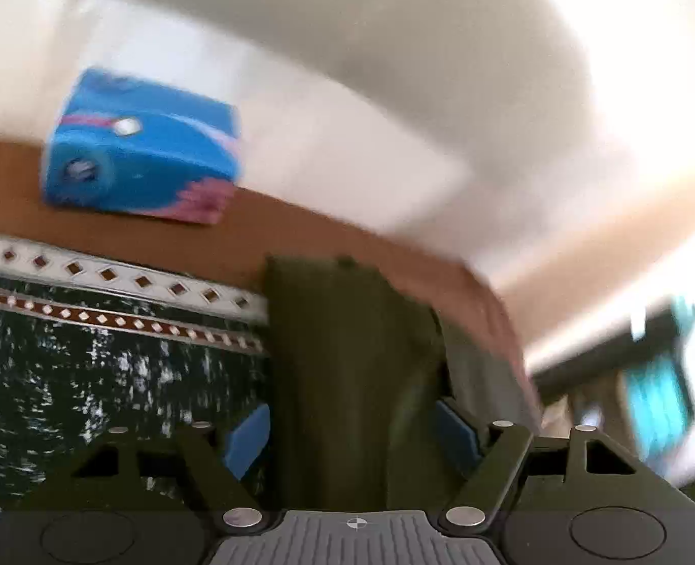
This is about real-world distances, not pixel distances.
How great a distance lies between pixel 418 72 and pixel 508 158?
192 millimetres

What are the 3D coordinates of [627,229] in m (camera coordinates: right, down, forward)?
(0.479, -0.103, 0.515)

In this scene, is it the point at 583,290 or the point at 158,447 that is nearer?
the point at 158,447

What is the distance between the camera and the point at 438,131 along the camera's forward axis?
38.1 centimetres

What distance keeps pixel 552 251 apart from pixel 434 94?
0.436 m

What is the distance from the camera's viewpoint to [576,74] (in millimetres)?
329

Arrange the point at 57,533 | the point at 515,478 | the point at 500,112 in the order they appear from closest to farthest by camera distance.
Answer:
the point at 57,533 < the point at 515,478 < the point at 500,112

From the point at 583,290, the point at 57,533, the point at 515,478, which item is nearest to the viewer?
the point at 57,533

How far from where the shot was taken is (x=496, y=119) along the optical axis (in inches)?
14.91

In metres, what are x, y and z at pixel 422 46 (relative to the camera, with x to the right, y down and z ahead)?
(0.066, -0.213, 0.287)

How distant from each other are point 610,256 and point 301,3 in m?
0.598

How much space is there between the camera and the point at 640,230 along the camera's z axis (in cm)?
49.6

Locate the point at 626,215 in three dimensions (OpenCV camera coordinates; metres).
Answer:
(0.481, -0.127, 0.519)

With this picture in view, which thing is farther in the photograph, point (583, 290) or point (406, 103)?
point (583, 290)

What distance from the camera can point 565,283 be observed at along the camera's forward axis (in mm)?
599

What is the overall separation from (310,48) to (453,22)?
0.128 metres

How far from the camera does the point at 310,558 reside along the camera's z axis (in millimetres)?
45

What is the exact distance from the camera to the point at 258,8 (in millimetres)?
232

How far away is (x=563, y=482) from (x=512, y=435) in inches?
1.02

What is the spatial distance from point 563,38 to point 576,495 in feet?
1.382

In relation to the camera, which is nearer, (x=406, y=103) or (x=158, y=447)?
(x=158, y=447)

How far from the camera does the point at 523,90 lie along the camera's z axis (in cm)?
34.6

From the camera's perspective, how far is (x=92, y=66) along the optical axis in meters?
0.220
